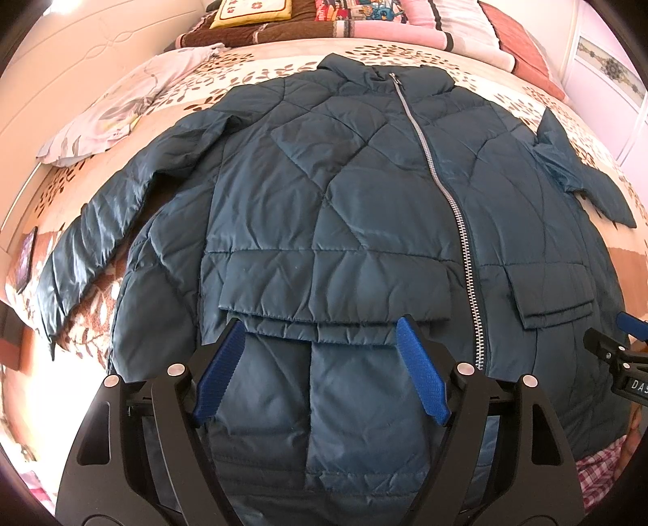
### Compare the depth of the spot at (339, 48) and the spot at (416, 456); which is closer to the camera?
the spot at (416, 456)

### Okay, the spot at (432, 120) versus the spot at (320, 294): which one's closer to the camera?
the spot at (320, 294)

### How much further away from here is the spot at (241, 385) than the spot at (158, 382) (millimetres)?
roughly 72 mm

